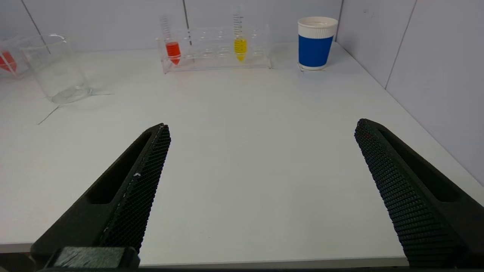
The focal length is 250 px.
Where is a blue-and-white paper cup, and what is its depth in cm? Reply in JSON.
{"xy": [318, 27], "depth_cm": 45.7}
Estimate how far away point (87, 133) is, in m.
0.37
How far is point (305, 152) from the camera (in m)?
0.32
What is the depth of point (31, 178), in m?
0.30
